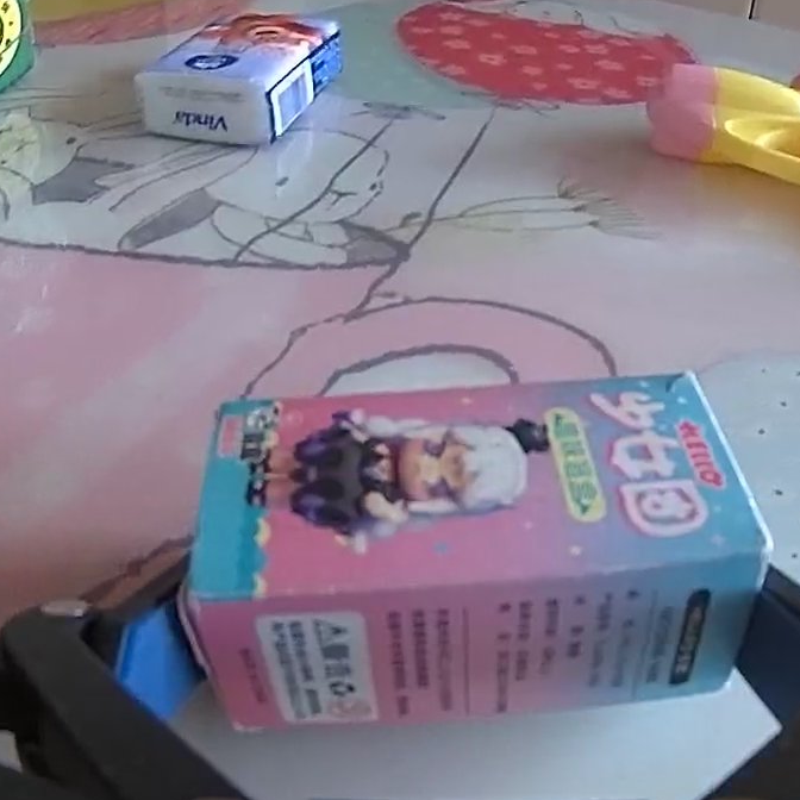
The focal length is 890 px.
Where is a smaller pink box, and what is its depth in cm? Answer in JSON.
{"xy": [487, 549], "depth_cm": 10.2}
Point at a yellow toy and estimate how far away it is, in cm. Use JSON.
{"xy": [706, 113], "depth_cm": 26.5}
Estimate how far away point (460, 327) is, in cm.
20.7
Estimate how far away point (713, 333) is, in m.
0.213
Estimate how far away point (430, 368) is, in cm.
19.5
